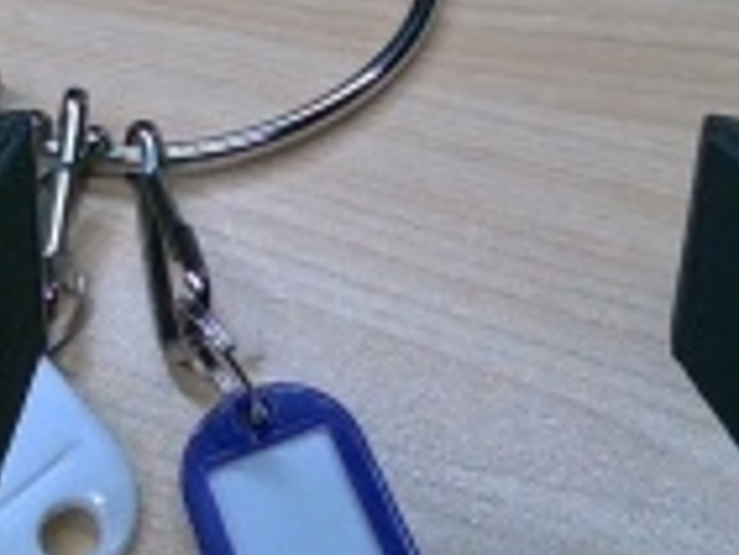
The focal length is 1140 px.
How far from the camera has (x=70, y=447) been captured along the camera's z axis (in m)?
0.130

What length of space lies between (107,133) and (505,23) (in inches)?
2.48

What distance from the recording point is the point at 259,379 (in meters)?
0.141

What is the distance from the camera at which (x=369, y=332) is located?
144 mm

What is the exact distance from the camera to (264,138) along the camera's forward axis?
0.159m

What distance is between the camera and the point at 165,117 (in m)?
0.167

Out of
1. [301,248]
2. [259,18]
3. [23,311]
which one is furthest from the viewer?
[259,18]

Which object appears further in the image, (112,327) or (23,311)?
(112,327)

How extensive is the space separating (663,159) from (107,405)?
0.080m

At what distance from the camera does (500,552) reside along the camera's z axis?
5.02 inches

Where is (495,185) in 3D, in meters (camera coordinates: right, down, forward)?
(0.017, -0.013, 0.156)

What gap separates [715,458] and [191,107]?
8.7 centimetres

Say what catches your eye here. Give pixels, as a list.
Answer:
- ring [212,2]

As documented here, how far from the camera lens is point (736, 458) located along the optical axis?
0.132m

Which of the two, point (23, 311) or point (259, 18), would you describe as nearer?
point (23, 311)

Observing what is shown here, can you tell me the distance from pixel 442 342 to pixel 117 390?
0.040 m

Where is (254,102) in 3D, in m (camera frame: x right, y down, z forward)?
(-0.017, -0.026, 0.168)

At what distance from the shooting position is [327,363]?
0.142 meters
